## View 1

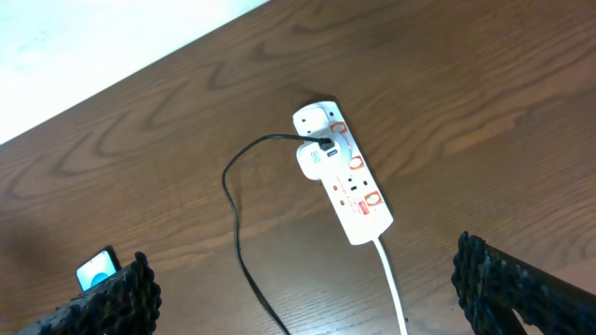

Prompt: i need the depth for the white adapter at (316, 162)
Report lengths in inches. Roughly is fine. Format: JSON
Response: {"estimate_in": 16}

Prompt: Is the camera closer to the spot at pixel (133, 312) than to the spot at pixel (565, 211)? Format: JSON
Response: {"estimate": true}

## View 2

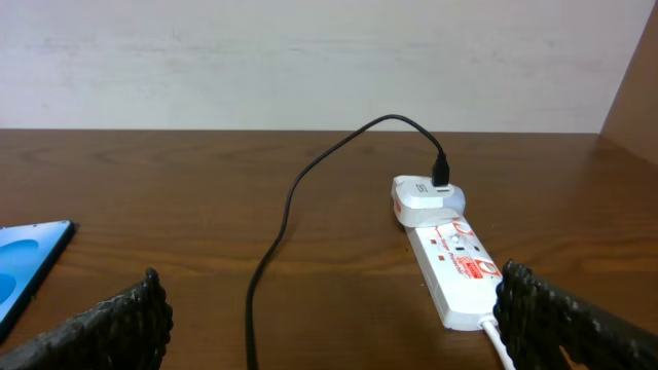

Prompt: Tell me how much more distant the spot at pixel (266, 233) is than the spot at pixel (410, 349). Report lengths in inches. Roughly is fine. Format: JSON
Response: {"estimate_in": 4}

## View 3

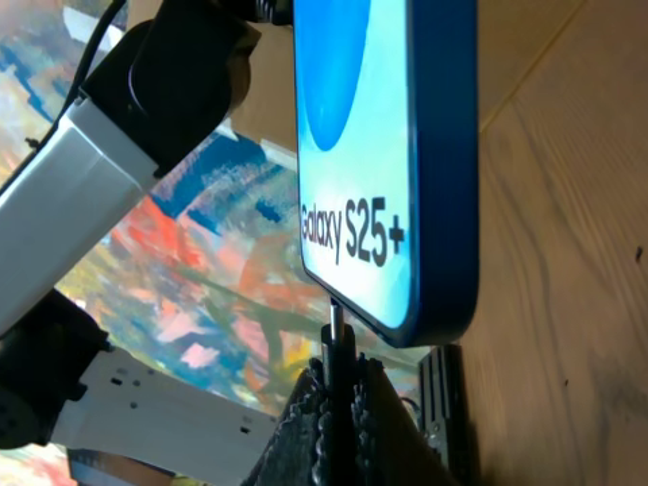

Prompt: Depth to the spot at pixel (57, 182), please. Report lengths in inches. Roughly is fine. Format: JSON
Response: {"estimate_in": 9}

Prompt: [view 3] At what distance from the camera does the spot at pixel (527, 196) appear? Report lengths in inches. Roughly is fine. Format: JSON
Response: {"estimate_in": 21}

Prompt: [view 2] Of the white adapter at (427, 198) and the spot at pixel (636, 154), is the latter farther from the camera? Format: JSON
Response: {"estimate": true}

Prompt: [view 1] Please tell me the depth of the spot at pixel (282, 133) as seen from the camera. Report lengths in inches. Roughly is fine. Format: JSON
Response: {"estimate_in": 18}

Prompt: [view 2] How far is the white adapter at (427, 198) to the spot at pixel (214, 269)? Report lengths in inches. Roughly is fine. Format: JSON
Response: {"estimate_in": 9}

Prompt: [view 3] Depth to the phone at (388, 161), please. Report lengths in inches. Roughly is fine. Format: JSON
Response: {"estimate_in": 2}

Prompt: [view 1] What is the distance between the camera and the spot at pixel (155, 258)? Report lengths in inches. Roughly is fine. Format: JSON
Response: {"estimate_in": 19}

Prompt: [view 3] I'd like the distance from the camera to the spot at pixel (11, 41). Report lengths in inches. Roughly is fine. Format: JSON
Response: {"estimate_in": 30}

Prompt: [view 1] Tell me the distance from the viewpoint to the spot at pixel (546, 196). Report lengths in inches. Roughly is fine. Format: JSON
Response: {"estimate_in": 15}

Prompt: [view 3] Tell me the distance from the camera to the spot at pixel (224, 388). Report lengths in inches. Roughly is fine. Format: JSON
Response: {"estimate_in": 55}

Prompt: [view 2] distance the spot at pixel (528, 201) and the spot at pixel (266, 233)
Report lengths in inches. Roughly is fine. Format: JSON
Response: {"estimate_in": 13}

